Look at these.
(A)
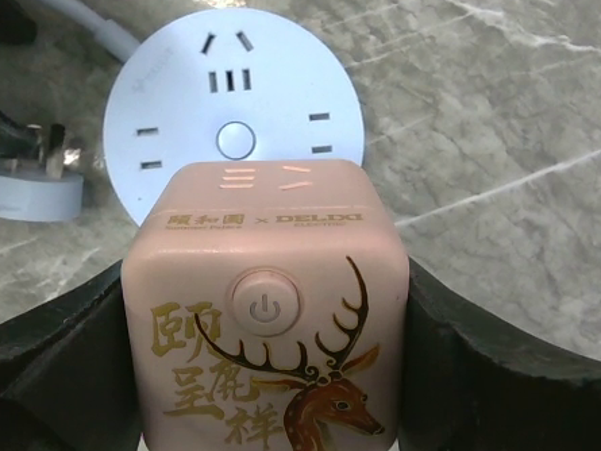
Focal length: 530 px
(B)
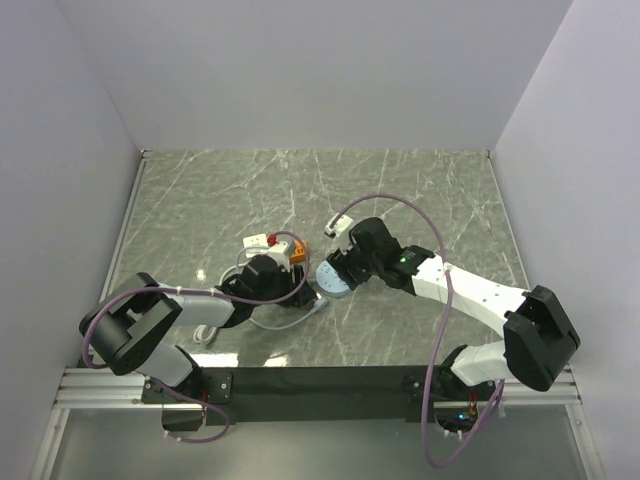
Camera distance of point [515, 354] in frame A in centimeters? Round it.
8 centimetres or so.
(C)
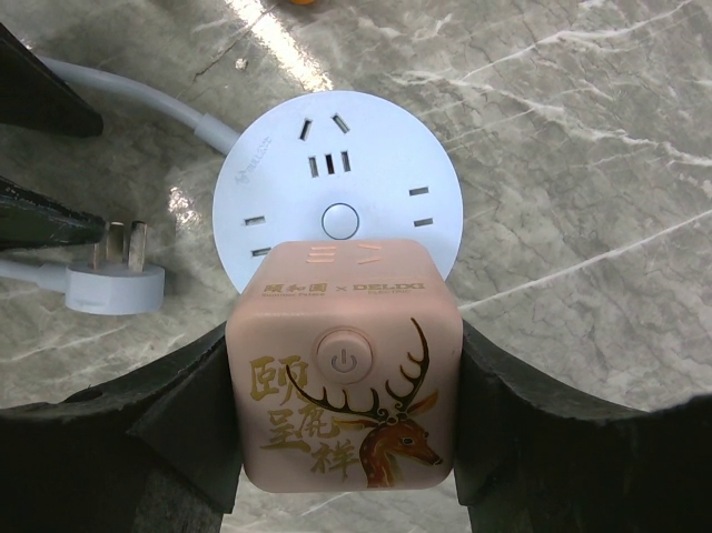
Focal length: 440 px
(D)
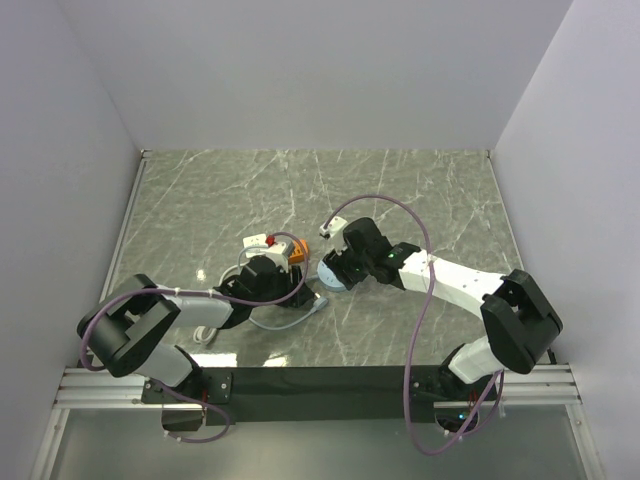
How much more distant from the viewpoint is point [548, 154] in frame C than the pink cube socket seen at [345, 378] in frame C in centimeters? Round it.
Point [548, 154] in frame C sits 10 centimetres further back.
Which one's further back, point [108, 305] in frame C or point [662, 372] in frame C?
That would be point [662, 372] in frame C.
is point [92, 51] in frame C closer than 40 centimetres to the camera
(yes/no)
yes
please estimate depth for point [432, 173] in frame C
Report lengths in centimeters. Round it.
17 centimetres from the camera.
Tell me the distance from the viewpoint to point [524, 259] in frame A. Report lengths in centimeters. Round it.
26 centimetres or so.
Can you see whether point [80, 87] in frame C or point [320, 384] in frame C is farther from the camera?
Point [80, 87] in frame C sits farther back.
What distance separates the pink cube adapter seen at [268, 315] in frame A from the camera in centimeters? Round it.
That's 10 centimetres.
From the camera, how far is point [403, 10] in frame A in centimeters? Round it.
23 centimetres or so.
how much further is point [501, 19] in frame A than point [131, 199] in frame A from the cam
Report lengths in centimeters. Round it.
About 3 centimetres.
